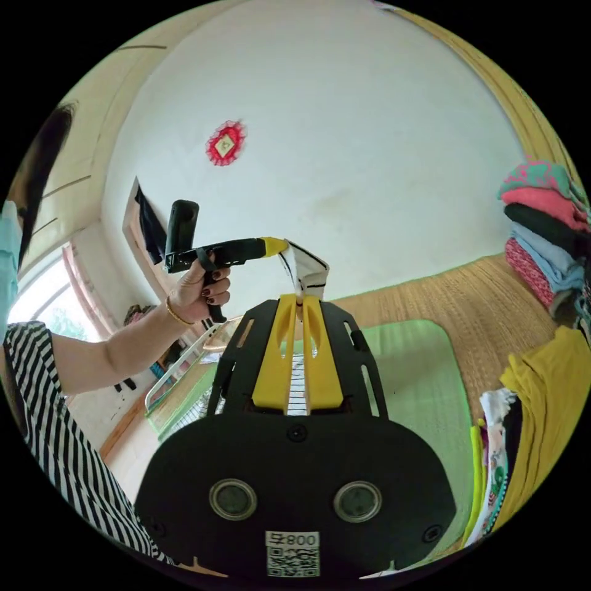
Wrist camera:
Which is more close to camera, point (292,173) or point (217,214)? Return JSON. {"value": "point (292,173)"}
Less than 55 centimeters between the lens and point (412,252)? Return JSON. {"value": false}
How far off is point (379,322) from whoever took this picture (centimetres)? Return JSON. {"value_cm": 76.8}
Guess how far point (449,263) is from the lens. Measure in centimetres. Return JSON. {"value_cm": 79.4}
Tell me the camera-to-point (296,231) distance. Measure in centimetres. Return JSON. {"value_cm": 103.0}
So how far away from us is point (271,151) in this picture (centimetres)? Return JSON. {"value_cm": 79.0}
